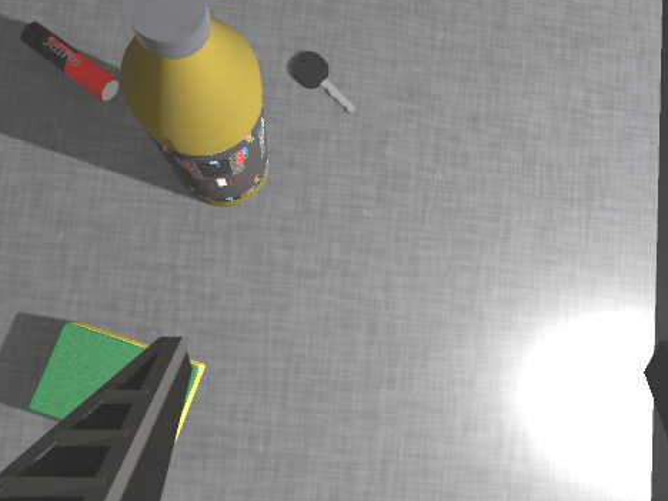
**Question:** the bottle at x=194, y=89 or the battery at x=69, y=60 nearer to camera
Return JSON.
**Answer:** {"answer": "bottle"}

**Question:** Need depth of the sponge at x=89, y=368 from the camera. Report lengths in millimetres. Return JSON.
**Answer:** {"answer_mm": 351}

**Question:** Depth reading at the spot at x=303, y=460? Report lengths in millimetres. Return JSON.
**Answer:** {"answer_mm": 383}

**Question:** depth of the key at x=317, y=76
Report lengths in millimetres. Return JSON.
**Answer:** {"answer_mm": 422}

